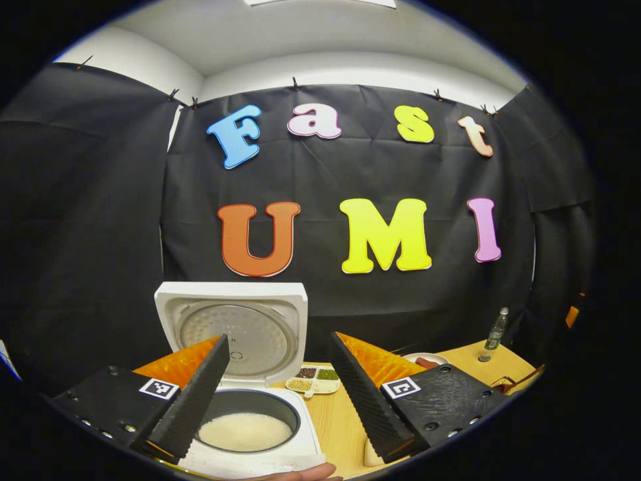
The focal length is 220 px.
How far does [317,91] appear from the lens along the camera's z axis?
2.554 ft

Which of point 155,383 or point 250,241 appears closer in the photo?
point 155,383

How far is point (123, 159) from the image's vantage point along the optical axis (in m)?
0.478

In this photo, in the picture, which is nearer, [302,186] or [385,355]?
[385,355]

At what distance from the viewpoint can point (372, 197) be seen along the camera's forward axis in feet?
2.544

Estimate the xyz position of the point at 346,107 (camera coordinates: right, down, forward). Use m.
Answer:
(0.147, -0.670, 0.781)

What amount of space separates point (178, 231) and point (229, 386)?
694 mm

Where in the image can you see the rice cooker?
(254, 428)

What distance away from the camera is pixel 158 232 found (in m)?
0.670

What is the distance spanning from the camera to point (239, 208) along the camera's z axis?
76.5 centimetres

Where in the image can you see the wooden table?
(337, 421)

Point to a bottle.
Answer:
(497,329)

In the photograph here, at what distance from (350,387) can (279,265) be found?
682mm

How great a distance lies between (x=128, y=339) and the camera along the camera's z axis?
17.84 inches

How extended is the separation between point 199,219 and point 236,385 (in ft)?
2.270

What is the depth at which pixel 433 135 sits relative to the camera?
2.538 feet

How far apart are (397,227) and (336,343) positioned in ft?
2.307

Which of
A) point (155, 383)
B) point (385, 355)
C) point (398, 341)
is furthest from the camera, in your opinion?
point (398, 341)

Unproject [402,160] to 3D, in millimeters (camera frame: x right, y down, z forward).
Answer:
(348, -367, 778)

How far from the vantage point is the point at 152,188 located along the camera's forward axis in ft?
2.083
